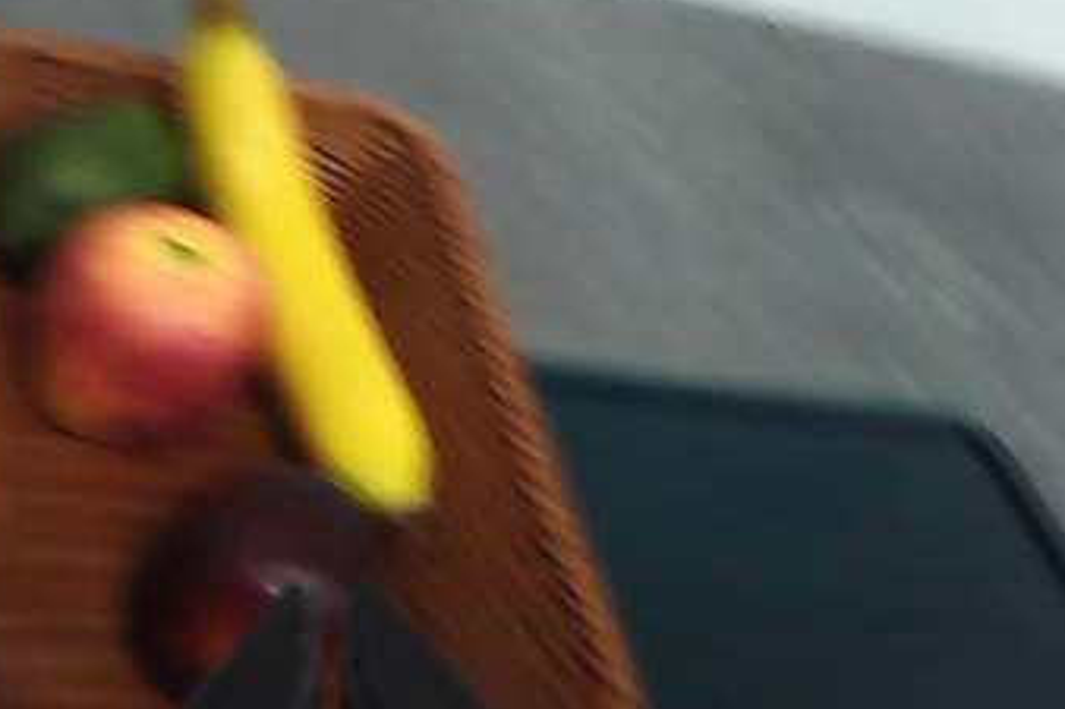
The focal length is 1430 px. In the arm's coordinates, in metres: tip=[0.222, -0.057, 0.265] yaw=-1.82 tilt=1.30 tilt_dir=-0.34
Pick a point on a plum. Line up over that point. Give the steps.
Plum: at (237, 565)
Where the gripper would land: below the picture
Error right in the picture ≈ 0.029 m
Error up in the picture ≈ 0.158 m
Picture right, in the arm's axes = (cos(yaw), sin(yaw)) = (cos(-1.82), sin(-1.82)) = (-0.247, -0.969)
Picture up, in the arm's axes = (-sin(yaw), cos(yaw)) = (0.969, -0.247)
Move = error right × picture right + error up × picture up = 0.029 × (-0.247, -0.969) + 0.158 × (0.969, -0.247) = (0.146, -0.067) m
Goal = tip + move = (0.222, -0.057) + (0.146, -0.067) = (0.368, -0.124) m
Distance to move = √(0.146² + (-0.067)²) = 0.161 m
Lined up before the move (within 0.02 m)? 0.161 ≥ 0.02, so no
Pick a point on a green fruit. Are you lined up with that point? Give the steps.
Green fruit: at (86, 168)
Where the gripper would land: below the picture
Error right in the picture ≈ -0.030 m
Error up in the picture ≈ 0.305 m
Picture right, in the arm's axes = (cos(yaw), sin(yaw)) = (cos(-1.82), sin(-1.82)) = (-0.247, -0.969)
Picture up, in the arm's axes = (-sin(yaw), cos(yaw)) = (0.969, -0.247)
Move = error right × picture right + error up × picture up = -0.030 × (-0.247, -0.969) + 0.305 × (0.969, -0.247) = (0.303, -0.046) m
Goal = tip + move = (0.222, -0.057) + (0.303, -0.046) = (0.525, -0.103) m
Distance to move = √(0.303² + (-0.046)²) = 0.306 m
Lined up (within 0.02 m)? 0.306 ≥ 0.02, so no
